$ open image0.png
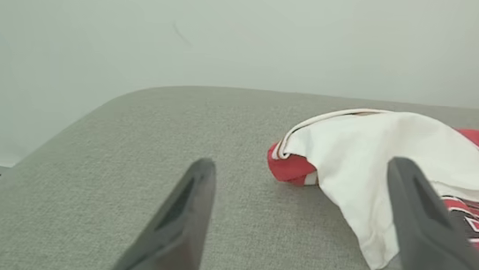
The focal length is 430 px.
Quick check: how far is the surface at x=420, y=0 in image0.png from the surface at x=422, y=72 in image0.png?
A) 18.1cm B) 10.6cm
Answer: B)
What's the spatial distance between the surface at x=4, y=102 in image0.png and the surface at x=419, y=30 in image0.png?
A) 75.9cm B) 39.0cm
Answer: A)
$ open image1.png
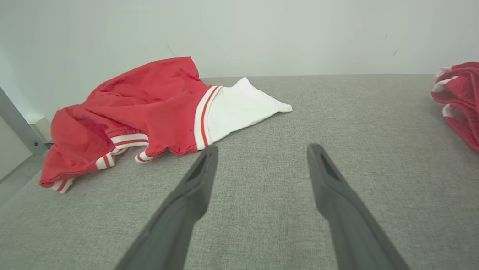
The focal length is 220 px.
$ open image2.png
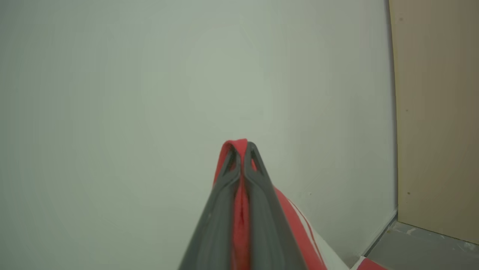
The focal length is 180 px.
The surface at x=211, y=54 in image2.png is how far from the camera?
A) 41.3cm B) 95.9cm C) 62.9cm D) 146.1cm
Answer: A)
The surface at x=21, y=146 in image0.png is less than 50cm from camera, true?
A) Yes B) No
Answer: B)
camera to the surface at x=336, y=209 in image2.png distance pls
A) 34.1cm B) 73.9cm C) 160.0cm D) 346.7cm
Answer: B)
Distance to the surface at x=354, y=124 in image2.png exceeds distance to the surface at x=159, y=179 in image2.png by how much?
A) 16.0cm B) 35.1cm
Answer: B)
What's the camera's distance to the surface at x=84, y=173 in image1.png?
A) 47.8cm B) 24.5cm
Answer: B)
